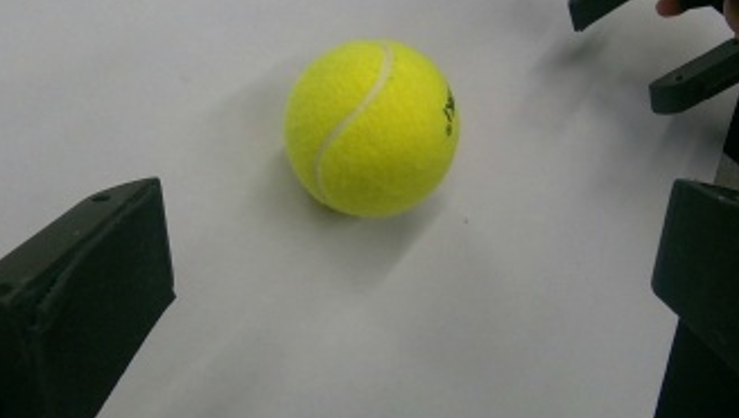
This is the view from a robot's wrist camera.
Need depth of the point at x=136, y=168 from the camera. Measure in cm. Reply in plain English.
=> The distance from the camera to the point at x=136, y=168 is 18.5 centimetres.
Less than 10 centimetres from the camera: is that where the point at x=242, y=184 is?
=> no
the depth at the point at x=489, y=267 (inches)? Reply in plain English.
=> The depth of the point at x=489, y=267 is 8.7 inches.
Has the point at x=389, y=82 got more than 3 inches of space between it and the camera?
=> yes
